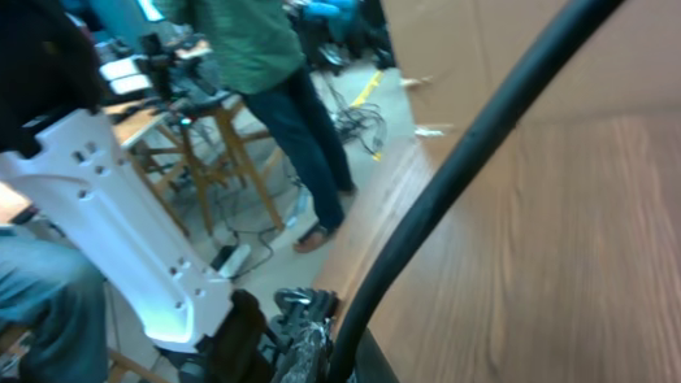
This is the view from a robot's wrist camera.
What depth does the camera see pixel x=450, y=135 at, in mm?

Pixel x=450, y=135 is at a depth of 787mm.

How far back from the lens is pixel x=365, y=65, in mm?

The depth of pixel x=365, y=65 is 3715mm.

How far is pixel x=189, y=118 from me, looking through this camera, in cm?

The camera is separated from pixel x=189, y=118 by 171.3cm.

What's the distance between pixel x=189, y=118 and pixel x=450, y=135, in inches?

The distance separating pixel x=189, y=118 and pixel x=450, y=135 is roughly 49.2in.

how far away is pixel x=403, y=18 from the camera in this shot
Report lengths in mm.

Pixel x=403, y=18 has a depth from the camera of 702mm.

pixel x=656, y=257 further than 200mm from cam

yes

